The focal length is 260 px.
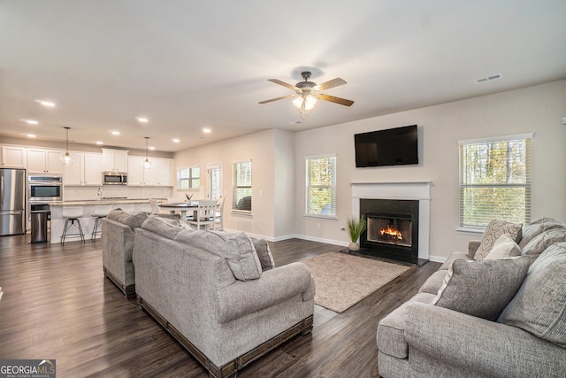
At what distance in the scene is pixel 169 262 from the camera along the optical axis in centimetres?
218

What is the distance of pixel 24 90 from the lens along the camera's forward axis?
3975 mm

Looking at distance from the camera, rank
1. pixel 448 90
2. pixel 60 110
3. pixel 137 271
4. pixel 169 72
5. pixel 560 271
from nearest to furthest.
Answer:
pixel 560 271
pixel 137 271
pixel 169 72
pixel 448 90
pixel 60 110

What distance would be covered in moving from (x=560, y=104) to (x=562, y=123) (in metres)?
0.46

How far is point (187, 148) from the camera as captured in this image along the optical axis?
31.8ft

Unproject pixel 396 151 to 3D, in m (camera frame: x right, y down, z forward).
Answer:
(2.23, -0.73, 5.18)

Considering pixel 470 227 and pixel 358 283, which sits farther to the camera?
pixel 470 227

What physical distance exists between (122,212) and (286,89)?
9.81 ft

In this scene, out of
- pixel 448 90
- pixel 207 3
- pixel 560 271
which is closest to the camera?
pixel 560 271

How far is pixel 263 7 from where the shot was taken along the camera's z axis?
2.19 m

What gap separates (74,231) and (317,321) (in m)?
6.77

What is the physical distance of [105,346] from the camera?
7.09ft

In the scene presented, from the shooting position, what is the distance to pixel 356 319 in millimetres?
2670

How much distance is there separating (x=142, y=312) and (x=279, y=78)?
3.25 m

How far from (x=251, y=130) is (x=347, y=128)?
2.38 m

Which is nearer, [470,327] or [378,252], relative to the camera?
[470,327]

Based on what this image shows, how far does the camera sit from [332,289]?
3385mm

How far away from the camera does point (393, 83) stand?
375cm

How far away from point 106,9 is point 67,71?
171 centimetres

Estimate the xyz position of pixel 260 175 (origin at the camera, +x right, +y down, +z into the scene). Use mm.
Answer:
(-584, -344, 6840)

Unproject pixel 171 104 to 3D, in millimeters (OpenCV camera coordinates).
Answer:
(-1973, -1498, 4656)

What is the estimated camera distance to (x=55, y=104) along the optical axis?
4668mm
